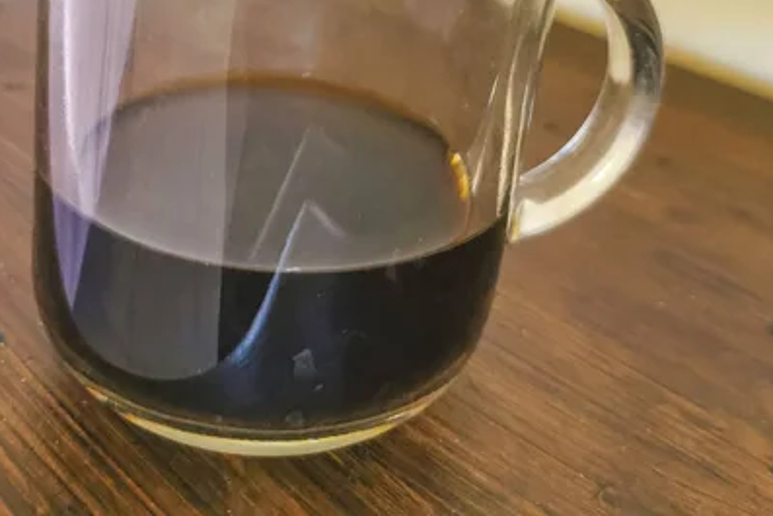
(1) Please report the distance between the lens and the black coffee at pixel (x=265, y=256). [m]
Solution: ~0.266 metres
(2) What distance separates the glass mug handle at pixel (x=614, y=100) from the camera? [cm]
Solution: ~30.0 centimetres
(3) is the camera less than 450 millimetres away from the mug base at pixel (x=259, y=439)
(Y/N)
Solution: Y
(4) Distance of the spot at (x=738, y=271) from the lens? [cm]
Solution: ~36.6 centimetres
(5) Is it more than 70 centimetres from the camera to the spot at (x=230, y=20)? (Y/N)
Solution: N
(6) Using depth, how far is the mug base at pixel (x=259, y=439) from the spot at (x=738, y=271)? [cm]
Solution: ~13.6 centimetres
